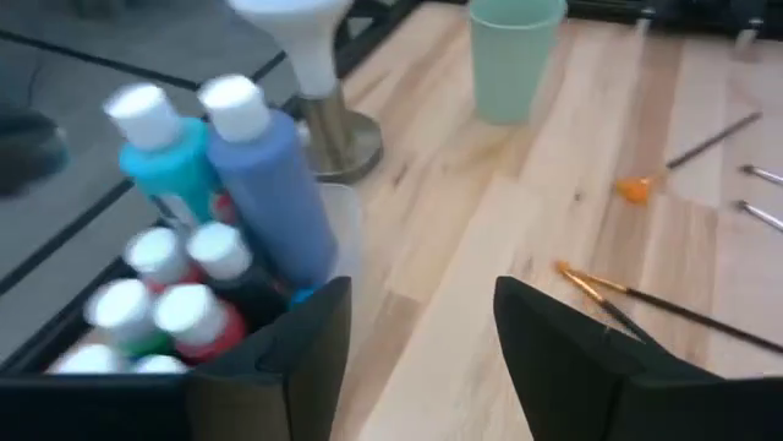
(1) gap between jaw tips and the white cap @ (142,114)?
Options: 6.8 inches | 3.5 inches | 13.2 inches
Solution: 6.8 inches
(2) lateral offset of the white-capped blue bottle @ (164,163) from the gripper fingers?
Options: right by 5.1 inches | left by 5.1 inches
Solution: left by 5.1 inches
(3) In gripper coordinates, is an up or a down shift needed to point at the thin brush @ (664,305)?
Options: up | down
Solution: down
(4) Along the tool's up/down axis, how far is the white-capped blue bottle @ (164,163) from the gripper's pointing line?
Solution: Up by 0.6 inches
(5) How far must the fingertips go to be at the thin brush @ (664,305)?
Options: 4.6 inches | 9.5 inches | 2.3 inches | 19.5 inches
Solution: 9.5 inches
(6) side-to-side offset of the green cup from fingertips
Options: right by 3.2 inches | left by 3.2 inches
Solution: right by 3.2 inches
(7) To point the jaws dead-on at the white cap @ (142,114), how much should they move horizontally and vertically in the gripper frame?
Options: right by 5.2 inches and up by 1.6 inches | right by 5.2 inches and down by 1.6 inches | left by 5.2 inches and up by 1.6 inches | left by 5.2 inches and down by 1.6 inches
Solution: left by 5.2 inches and up by 1.6 inches
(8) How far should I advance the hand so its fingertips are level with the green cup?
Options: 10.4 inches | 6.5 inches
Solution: 10.4 inches
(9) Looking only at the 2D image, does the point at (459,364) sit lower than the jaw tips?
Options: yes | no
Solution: yes
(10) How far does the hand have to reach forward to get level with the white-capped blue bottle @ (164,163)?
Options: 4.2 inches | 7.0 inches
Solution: 4.2 inches
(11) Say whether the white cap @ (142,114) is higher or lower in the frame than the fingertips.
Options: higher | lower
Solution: higher
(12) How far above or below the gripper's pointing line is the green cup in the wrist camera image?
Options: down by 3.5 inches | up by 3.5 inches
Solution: up by 3.5 inches
